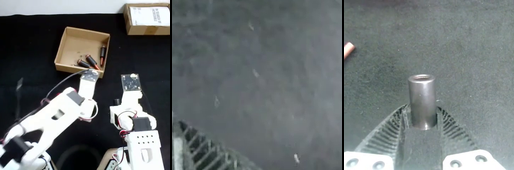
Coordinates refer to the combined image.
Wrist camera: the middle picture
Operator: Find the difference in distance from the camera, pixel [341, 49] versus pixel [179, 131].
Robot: 2.8 cm
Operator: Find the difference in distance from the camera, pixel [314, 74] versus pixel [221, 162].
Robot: 4.4 cm
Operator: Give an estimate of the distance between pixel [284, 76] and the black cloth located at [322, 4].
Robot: 2.9 cm
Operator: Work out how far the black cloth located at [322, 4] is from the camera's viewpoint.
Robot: 14.0 cm
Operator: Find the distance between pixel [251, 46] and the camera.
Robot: 13.9 cm
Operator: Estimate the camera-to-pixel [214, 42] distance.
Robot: 13.5 cm
